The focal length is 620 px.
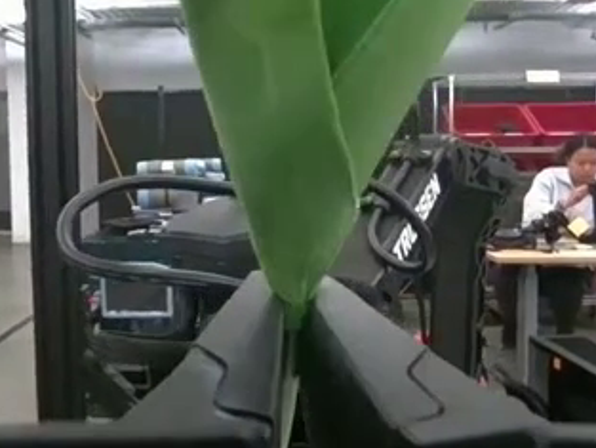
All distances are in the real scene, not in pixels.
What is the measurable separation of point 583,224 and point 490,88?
1618mm

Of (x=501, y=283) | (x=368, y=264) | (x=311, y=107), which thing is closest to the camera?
(x=311, y=107)

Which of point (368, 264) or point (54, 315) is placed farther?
point (54, 315)

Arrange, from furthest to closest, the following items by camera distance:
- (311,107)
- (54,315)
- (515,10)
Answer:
1. (515,10)
2. (54,315)
3. (311,107)

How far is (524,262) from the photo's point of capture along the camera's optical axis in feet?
9.539

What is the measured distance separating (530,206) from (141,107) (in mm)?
2717

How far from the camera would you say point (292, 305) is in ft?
0.305

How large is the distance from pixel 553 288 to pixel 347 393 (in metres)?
3.379

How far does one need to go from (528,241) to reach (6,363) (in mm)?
2910

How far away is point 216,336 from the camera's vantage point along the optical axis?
78 mm

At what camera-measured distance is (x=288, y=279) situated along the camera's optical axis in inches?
3.77

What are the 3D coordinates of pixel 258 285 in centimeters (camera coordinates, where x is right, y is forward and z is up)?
(-0.7, 9.8, -0.9)

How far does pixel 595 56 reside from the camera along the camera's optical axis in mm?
4625

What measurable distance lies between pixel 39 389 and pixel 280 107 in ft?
1.713

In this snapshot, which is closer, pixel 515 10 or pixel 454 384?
pixel 454 384

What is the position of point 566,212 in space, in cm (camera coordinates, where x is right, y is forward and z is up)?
(130.0, 315.8, 6.2)

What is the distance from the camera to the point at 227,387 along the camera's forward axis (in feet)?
0.213

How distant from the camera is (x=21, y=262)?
5010 millimetres

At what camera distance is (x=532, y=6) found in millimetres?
4585

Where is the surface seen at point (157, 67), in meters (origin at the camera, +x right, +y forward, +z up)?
(-1.075, 4.527, 1.185)

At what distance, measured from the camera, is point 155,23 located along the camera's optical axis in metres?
4.496

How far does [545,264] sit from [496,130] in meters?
1.454

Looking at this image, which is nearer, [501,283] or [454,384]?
[454,384]
